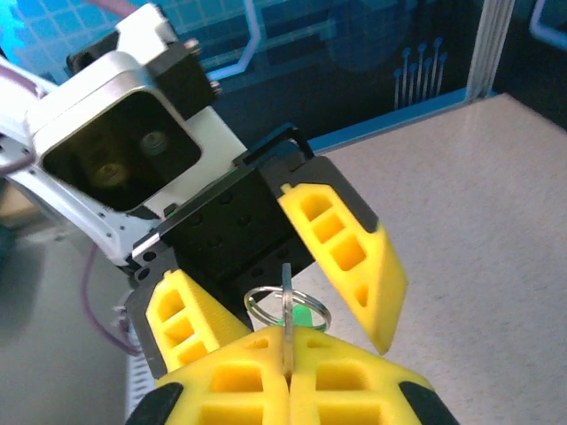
What depth does the camera see pixel (377, 125) at in cm?
82.9
What depth does the camera see pixel (47, 150) at in cm?
9.8
What depth does the camera see pixel (526, 120) at in cm?
71.3
